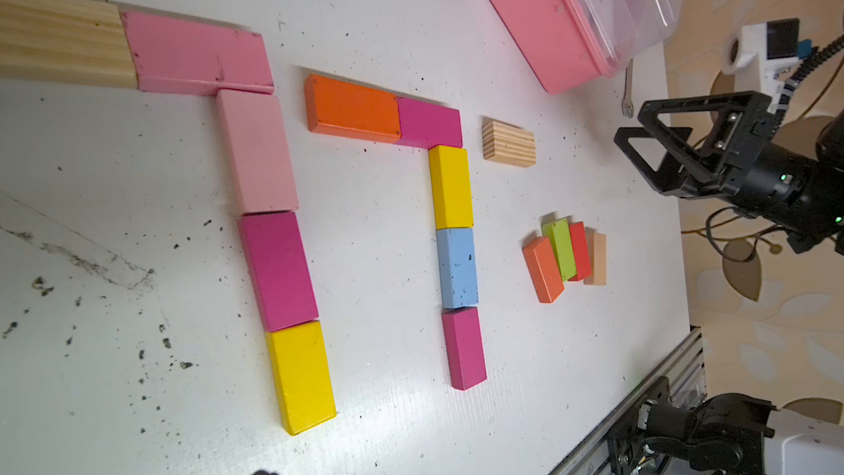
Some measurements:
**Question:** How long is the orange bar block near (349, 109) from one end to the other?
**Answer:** 6.2cm

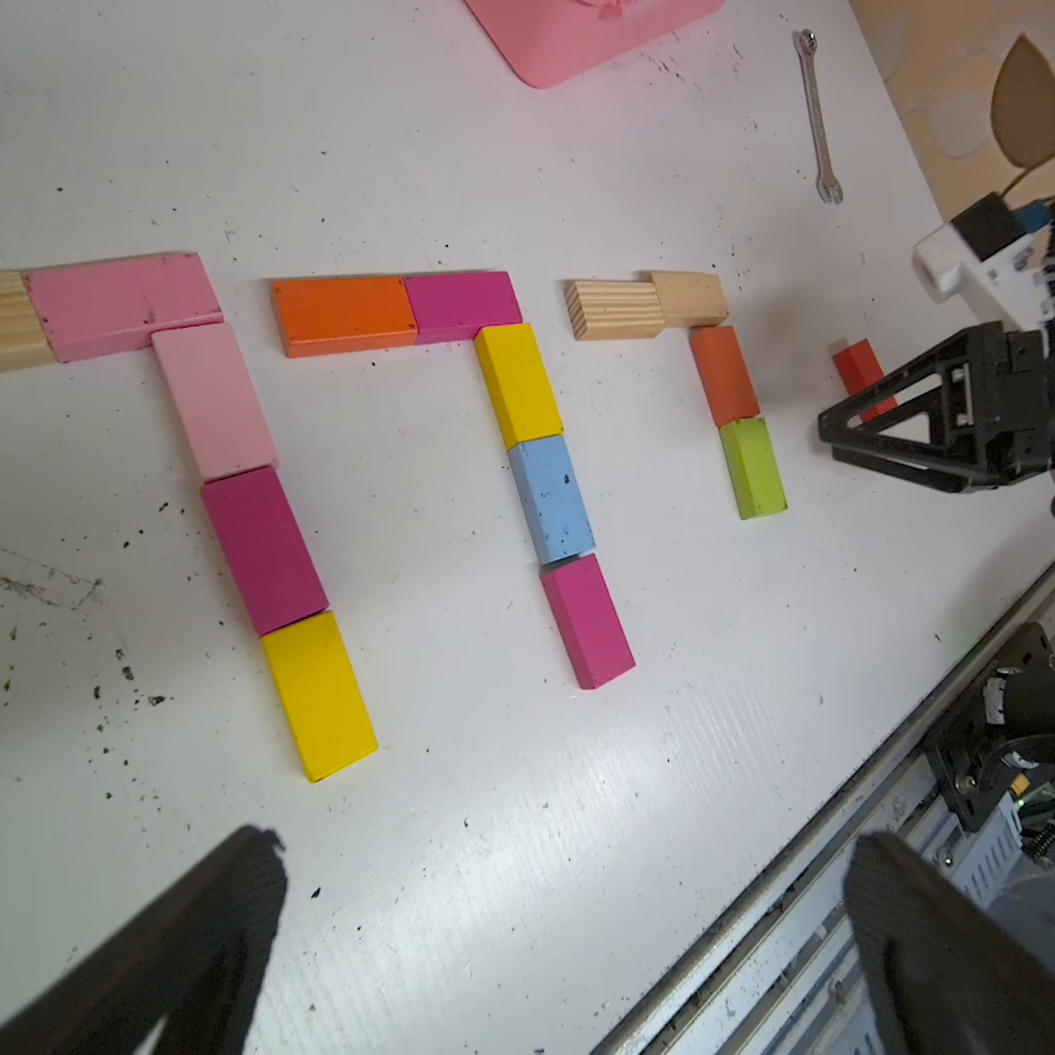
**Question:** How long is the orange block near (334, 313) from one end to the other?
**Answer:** 6.0cm

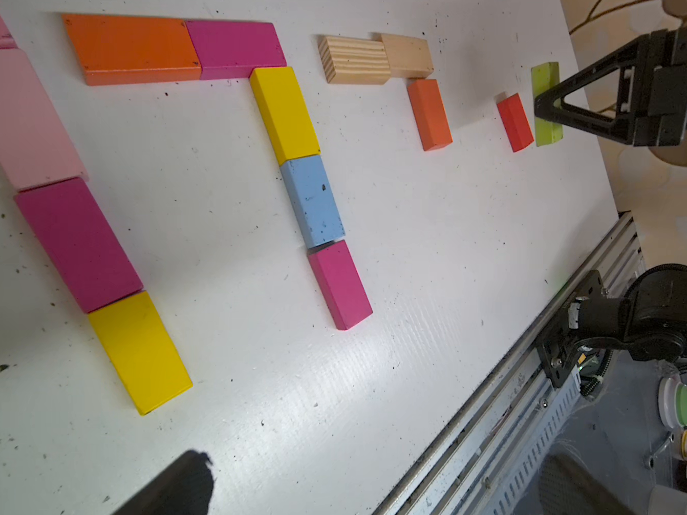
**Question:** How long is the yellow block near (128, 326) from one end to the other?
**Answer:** 5.7cm

